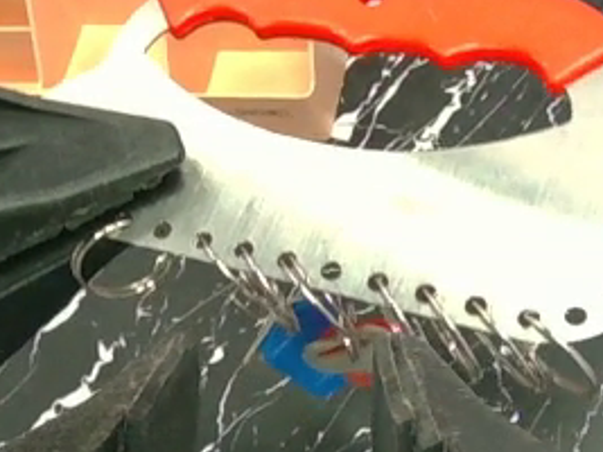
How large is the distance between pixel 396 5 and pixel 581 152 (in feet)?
0.187

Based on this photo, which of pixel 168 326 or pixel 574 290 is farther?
pixel 168 326

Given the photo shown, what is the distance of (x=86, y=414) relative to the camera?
10.6 centimetres

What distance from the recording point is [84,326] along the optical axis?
475 millimetres

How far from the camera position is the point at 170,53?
48.5 centimetres

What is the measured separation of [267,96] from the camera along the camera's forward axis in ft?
1.521

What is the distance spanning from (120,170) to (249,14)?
5.2 centimetres

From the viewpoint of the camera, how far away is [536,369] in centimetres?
36.3

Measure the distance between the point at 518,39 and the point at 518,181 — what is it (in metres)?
0.036

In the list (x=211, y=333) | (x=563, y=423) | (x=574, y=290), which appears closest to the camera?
(x=574, y=290)

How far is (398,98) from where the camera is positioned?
493 mm

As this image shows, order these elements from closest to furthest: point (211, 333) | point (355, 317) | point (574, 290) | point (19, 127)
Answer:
1. point (574, 290)
2. point (355, 317)
3. point (19, 127)
4. point (211, 333)

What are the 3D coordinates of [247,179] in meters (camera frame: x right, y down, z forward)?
(-0.012, -0.010, 0.193)

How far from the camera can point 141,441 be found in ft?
0.323

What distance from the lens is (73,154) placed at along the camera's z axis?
0.650 ft

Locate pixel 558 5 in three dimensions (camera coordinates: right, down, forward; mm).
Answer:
(56, -48, 193)

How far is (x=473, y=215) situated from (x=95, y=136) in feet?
0.280

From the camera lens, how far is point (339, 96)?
503mm

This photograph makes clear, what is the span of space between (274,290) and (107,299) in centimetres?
30.9

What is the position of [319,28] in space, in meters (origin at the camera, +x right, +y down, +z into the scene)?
(0.004, -0.046, 0.207)

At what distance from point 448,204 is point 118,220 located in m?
0.072

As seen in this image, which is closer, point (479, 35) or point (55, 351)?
point (479, 35)

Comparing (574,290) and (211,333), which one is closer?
(574,290)
